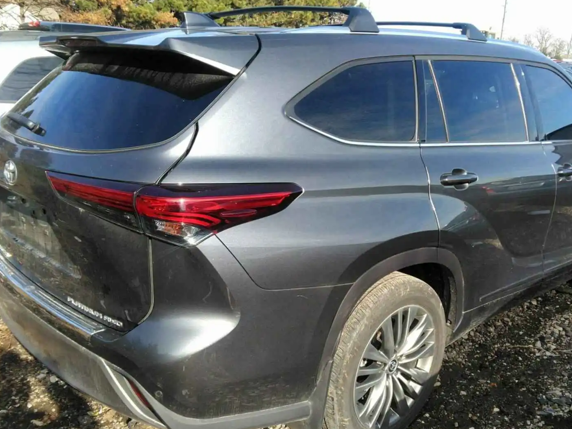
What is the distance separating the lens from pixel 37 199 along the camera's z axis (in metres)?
2.18

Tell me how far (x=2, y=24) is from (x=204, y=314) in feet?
89.7

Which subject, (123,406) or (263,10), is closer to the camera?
(123,406)

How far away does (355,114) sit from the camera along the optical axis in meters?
2.32

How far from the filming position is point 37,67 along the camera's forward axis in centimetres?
464

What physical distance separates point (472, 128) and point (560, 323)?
1.92 meters

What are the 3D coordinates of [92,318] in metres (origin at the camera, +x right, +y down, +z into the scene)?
(-0.72, 0.39, 2.07)

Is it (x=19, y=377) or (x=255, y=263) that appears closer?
(x=255, y=263)

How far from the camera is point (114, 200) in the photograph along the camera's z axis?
6.11 ft

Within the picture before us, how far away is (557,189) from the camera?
317 centimetres

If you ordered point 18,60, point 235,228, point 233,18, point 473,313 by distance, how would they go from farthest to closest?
point 233,18 → point 18,60 → point 473,313 → point 235,228

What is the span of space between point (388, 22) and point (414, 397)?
209cm

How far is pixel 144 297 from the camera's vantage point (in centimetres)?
189

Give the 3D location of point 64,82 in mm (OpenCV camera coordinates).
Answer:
(-969, -577, 2507)

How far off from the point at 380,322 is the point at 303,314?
466mm

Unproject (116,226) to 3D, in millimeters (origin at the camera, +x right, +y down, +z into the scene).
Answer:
(-566, 43, 1882)

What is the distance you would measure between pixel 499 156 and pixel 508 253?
20.8 inches

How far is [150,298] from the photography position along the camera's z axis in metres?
1.88

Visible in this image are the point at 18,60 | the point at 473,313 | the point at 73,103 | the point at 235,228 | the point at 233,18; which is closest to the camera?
the point at 235,228

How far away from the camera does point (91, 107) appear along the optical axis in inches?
87.7

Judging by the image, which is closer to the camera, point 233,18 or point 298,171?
point 298,171

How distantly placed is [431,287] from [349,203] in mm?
758

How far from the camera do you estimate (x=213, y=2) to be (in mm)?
26190
